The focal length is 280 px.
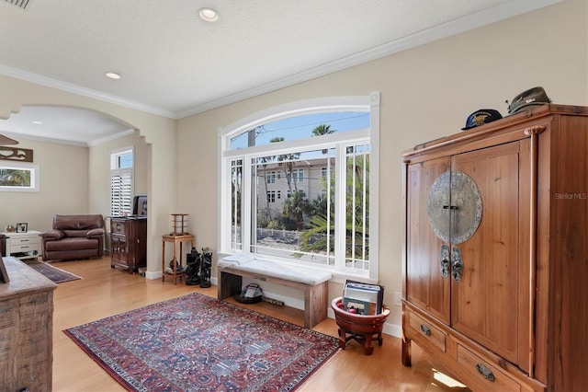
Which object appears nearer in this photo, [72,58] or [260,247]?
[72,58]

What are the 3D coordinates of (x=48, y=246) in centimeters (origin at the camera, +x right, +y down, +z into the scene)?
(-501, 102, 576)

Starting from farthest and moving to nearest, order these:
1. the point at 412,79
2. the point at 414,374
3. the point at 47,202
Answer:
the point at 47,202
the point at 412,79
the point at 414,374

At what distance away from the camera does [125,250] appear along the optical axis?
511cm

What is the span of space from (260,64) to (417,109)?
67.4 inches

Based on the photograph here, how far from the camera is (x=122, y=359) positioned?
2.25 meters

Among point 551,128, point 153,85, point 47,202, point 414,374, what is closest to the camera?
point 551,128

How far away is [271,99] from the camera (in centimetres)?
369

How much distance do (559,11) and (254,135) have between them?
10.6ft

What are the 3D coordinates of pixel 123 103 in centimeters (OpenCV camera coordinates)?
(-255, -138, 424)

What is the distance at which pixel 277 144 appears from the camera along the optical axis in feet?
12.0

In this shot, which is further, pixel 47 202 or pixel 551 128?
pixel 47 202

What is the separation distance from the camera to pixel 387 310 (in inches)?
97.0

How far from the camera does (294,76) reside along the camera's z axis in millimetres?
3373

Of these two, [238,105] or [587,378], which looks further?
[238,105]

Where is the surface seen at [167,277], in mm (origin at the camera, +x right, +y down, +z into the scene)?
(-2059, 1326, 4609)

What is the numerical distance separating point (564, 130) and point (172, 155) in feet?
16.3

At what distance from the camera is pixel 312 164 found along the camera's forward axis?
349cm

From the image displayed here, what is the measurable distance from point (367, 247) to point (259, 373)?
5.18 ft

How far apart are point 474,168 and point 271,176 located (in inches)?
106

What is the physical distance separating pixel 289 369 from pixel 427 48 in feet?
9.69

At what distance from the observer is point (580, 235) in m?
1.19

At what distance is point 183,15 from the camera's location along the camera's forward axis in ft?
7.41
